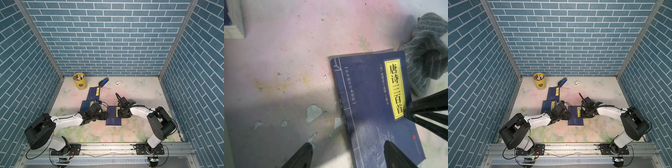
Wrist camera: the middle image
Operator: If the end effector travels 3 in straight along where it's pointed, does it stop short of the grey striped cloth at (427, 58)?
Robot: Yes.
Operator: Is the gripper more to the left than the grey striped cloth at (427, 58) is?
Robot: Yes.
